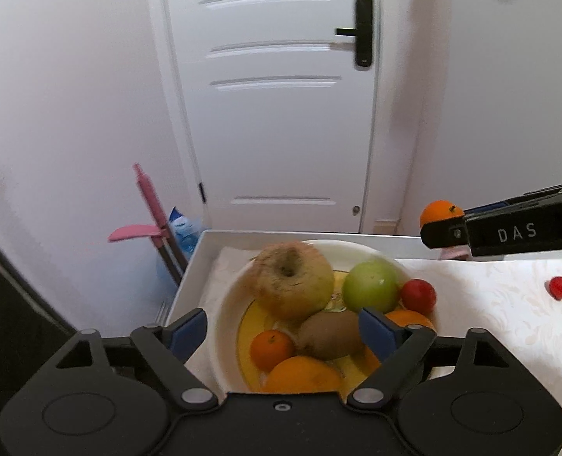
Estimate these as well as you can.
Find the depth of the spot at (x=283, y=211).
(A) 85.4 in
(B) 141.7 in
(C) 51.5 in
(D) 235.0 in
(C)
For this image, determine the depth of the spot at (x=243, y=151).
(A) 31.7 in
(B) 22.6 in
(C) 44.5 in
(C)
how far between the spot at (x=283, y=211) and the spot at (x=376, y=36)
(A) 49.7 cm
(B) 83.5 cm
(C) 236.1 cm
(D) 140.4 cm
(B)
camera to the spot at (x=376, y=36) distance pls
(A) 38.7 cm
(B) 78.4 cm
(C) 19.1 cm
(B)
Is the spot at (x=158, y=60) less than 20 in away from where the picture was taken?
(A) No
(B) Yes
(A)
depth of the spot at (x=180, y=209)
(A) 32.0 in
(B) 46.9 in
(B)
